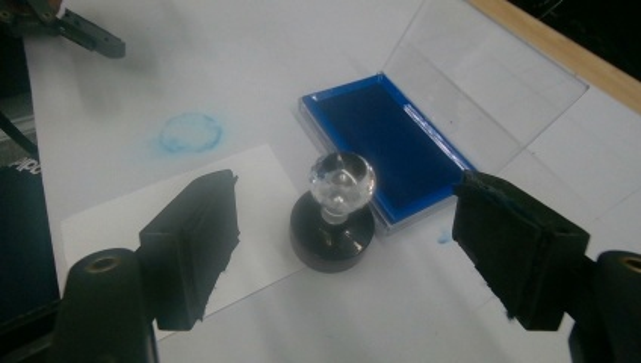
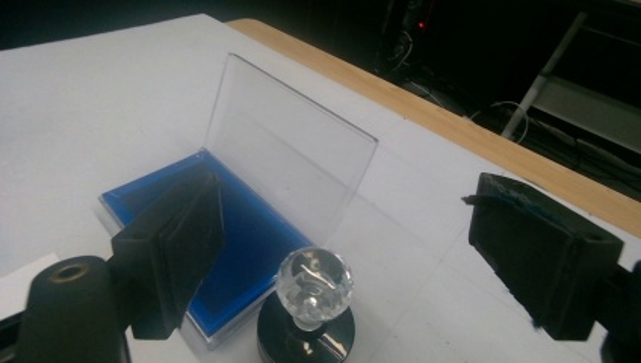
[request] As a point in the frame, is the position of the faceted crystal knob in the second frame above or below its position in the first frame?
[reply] Below
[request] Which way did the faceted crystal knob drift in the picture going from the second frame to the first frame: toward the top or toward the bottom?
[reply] Toward the top
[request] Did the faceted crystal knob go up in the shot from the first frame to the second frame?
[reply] No
